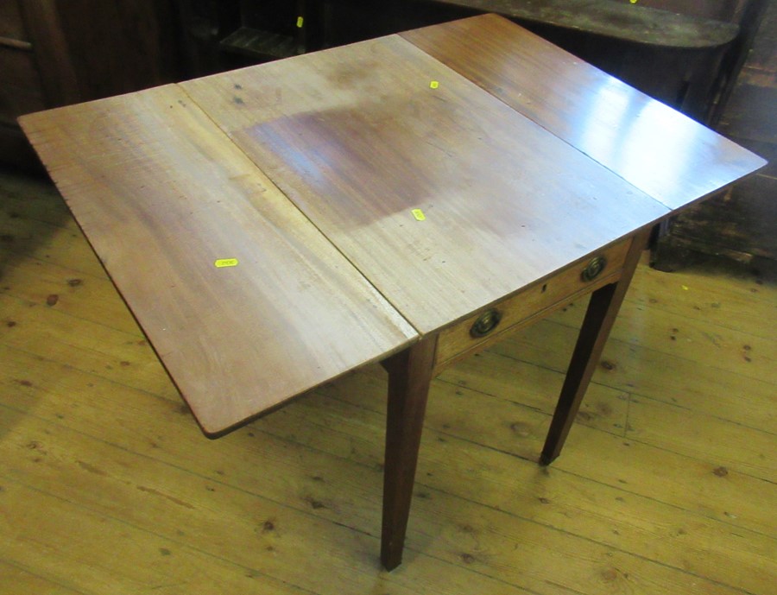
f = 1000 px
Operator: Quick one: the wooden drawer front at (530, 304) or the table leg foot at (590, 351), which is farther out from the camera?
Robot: The table leg foot.
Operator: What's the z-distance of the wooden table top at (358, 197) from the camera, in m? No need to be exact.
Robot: 1.54 metres.
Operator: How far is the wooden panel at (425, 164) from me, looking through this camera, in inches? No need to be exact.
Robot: 64 inches.
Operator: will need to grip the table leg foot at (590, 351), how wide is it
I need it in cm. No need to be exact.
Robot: 5 centimetres.
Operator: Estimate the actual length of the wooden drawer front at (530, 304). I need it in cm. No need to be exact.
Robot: 35 centimetres.
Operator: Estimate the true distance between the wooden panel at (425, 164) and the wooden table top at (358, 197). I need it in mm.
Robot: 147 millimetres.
